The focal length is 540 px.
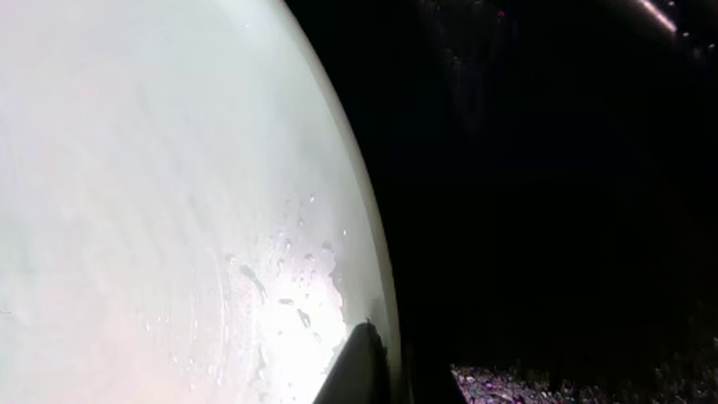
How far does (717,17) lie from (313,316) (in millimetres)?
84

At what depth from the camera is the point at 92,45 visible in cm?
11.0

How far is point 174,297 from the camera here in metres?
0.12

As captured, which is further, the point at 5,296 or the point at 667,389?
the point at 5,296

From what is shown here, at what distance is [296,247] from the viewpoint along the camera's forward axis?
0.10m

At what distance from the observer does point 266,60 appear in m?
0.10

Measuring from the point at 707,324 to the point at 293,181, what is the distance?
0.07 metres

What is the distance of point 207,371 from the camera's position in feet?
0.38

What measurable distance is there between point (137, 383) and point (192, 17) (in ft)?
0.26

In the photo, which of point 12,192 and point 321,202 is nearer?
point 321,202

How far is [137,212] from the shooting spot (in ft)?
0.37

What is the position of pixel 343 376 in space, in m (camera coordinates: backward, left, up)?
(-0.075, 0.002, -0.023)

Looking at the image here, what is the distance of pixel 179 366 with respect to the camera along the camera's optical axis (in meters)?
0.12

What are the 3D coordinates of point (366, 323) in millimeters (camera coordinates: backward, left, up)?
(-93, -1, -20)

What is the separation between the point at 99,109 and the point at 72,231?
2.8cm

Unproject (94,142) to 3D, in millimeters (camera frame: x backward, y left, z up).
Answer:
(-115, 55, 12)

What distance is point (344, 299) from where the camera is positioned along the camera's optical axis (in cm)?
10.0

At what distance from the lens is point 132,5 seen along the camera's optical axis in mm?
105

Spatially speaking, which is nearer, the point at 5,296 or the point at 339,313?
the point at 339,313

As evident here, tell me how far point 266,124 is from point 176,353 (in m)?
0.05
